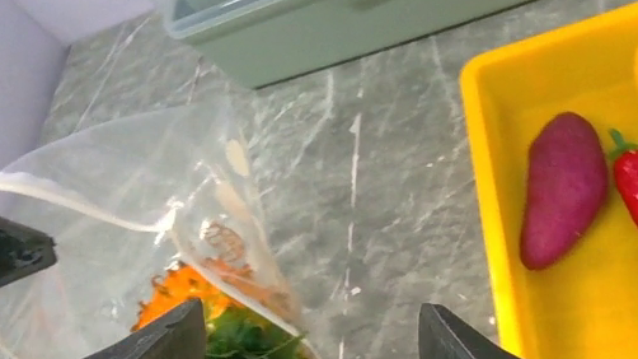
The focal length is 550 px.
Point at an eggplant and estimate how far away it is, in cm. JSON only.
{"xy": [563, 189], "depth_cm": 35.3}
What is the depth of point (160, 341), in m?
0.113
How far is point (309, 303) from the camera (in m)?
0.461
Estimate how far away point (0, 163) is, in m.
0.746
